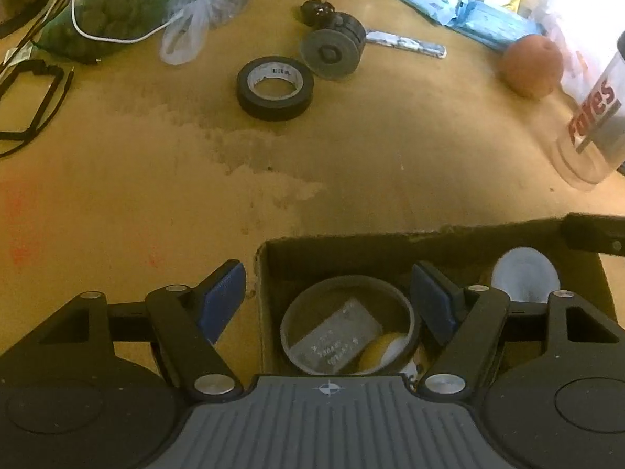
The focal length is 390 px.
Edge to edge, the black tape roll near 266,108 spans 7 cm.
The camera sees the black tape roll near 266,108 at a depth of 34 cm.
